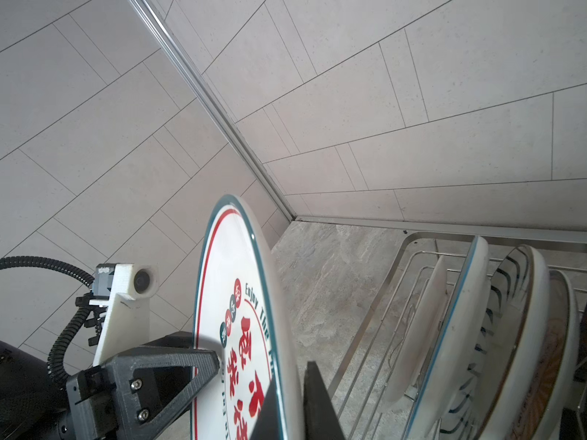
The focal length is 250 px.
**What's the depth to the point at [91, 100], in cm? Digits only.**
55.5

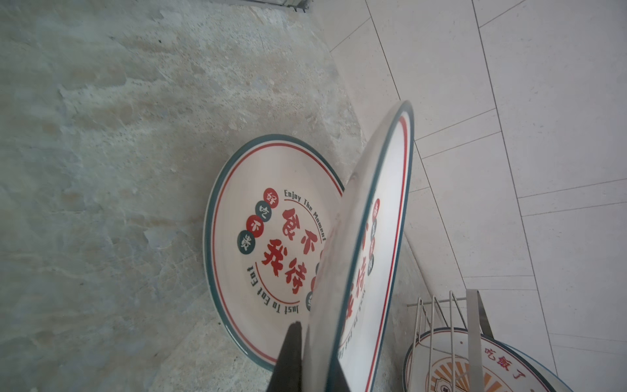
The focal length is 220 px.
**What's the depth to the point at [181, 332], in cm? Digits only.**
14.1

